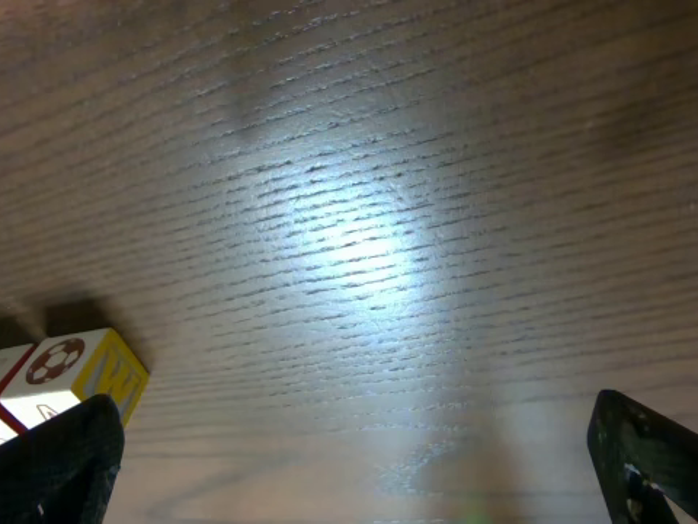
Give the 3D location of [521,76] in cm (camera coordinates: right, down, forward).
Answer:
(4.1, -4.4, 11.2)

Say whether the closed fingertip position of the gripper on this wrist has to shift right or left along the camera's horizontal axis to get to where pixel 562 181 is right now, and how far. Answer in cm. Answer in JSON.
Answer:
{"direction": "right", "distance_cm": 5.8}

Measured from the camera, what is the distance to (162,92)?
12.1 centimetres

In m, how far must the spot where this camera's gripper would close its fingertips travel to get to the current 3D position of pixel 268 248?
0.070

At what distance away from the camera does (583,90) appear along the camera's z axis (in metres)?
0.113

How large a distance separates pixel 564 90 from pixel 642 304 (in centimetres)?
7.7

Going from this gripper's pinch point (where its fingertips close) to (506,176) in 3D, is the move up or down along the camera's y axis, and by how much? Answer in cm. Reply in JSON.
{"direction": "up", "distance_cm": 5.7}

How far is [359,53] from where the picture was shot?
0.112 metres

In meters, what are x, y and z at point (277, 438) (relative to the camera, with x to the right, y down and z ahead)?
(-0.032, 0.078, 0.208)

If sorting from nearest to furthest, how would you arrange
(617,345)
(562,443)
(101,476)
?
(101,476) → (617,345) → (562,443)

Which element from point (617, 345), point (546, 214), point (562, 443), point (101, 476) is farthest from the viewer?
point (562, 443)

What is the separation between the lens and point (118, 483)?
0.244 metres

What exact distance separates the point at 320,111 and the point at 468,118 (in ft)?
0.124

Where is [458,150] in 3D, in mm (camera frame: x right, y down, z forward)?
(29, -29, 124)

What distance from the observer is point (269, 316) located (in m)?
0.165

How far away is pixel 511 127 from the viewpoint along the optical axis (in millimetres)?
120

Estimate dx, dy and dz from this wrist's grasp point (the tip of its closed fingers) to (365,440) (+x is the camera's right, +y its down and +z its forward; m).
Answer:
(0.008, 0.042, 0.108)

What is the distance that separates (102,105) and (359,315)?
99 mm

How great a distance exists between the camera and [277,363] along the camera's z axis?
7.03 inches

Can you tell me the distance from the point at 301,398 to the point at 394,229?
88 millimetres

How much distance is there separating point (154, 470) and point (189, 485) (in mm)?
19

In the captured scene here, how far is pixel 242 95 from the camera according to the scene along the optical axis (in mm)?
120

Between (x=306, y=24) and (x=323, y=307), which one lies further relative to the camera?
(x=323, y=307)

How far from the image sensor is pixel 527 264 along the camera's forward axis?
0.471 ft

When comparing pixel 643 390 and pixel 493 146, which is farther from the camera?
pixel 643 390

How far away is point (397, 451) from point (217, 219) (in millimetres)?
130
